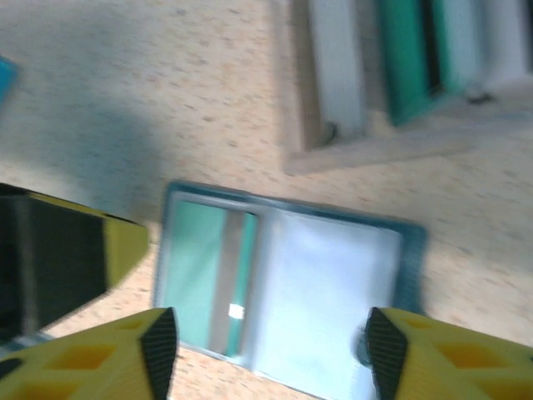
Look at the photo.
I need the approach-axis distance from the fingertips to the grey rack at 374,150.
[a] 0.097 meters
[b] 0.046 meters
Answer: a
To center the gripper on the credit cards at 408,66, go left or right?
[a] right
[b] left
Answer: a
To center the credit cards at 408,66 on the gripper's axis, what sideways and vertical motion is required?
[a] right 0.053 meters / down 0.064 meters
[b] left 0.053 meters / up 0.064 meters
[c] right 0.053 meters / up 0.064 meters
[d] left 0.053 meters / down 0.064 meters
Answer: c
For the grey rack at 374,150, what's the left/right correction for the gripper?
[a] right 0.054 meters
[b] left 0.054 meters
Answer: a
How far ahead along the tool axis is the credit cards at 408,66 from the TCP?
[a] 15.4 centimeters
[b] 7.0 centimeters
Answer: b
